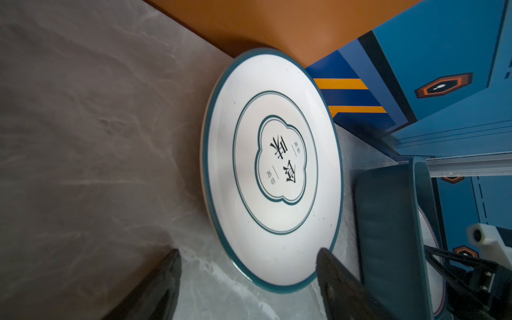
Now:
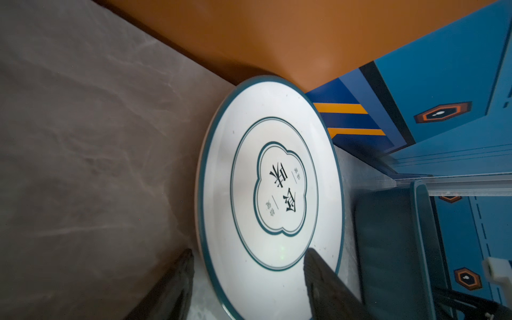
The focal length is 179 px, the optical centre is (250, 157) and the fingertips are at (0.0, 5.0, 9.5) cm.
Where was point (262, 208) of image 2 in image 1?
[263, 176]
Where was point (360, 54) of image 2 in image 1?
[359, 23]
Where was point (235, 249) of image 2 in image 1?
[239, 210]
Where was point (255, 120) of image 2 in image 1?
[255, 93]
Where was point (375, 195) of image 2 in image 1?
[374, 172]
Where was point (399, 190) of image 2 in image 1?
[398, 166]
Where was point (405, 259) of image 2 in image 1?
[401, 230]
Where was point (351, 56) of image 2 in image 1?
[349, 26]
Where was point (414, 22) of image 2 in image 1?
out of view
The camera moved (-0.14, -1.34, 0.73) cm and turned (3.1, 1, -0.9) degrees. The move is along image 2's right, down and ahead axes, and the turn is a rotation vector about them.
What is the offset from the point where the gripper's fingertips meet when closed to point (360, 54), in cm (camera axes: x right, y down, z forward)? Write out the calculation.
Same point in image 1: (359, 23)
Lens distortion: small, but non-square pixels can throw off triangulation
Depth: about 13.1 cm
Right of the camera: about 8.1 cm
Down from the camera: about -7.1 cm
From the fingertips = (right, down, depth) - fingertips = (8.1, -7.1, 13.1) - (0.0, 5.0, 9.5) = (8.1, -12.1, 3.6) cm
Would the fingertips close on that exact spot? no
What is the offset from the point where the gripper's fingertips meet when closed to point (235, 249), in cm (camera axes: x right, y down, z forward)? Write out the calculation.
Same point in image 1: (239, 210)
Lens distortion: small
Corrected for the turn = (239, 210) rotated by (-3.1, -1, 0.9) degrees = (235, 221)
Disparity in y = 221 - 249 = -28 px
Pixels from centre = 221 - 157 = 64 px
Depth = (focal length * move down - pixels from centre * move ahead) / disparity = (179 * (-1.34) - 64 * 0.73) / (-28) = (-239.86 - 46.72) / (-28) = -286.58 / (-28) = 10.2 cm
Right of the camera: about -0.9 cm
Down from the camera: about 4.9 cm
From the fingertips = (right, down, depth) - fingertips = (-0.9, 4.9, 10.2) - (0.0, 5.0, 9.5) = (-0.9, -0.1, 0.7) cm
Would the fingertips close on that exact spot? maybe
